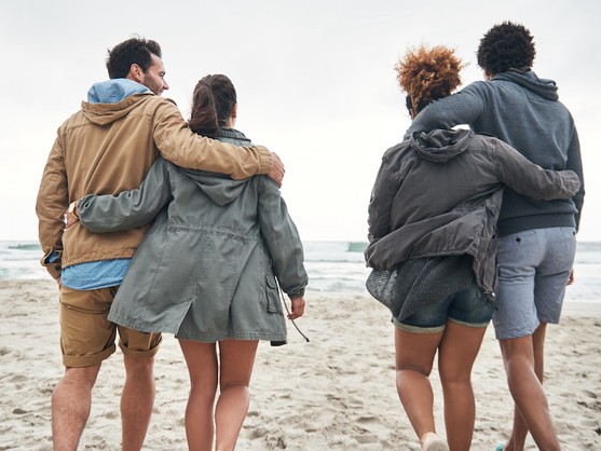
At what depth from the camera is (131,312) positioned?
1.77 metres

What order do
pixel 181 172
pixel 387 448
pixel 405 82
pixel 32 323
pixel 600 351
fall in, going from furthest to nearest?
pixel 32 323 > pixel 600 351 > pixel 387 448 > pixel 405 82 > pixel 181 172

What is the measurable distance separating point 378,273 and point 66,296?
1327 mm

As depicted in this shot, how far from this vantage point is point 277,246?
6.42 feet

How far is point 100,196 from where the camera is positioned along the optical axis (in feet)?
6.07

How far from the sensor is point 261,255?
1.96 meters

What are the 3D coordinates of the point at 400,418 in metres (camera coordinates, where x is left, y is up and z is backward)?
(-0.66, -1.28, -3.28)

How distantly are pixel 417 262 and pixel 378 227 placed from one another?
249 millimetres

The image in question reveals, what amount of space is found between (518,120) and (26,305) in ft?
24.6

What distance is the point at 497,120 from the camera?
214 cm

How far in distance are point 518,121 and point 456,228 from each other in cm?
61

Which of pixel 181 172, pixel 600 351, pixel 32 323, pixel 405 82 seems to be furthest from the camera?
pixel 32 323

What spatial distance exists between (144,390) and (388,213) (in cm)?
134

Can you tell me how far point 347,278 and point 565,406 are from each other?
10.0m

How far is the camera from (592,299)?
9.97 metres

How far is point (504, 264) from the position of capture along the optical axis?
2.07m

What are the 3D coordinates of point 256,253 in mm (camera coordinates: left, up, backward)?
(178, -110, -1945)

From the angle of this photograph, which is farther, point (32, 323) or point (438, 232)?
point (32, 323)

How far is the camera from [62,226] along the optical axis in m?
2.06

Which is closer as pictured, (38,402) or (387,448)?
(387,448)

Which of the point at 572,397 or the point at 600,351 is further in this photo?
the point at 600,351

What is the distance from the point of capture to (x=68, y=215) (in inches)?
77.7

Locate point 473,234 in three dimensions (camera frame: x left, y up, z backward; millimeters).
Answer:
(-654, -35, -1896)
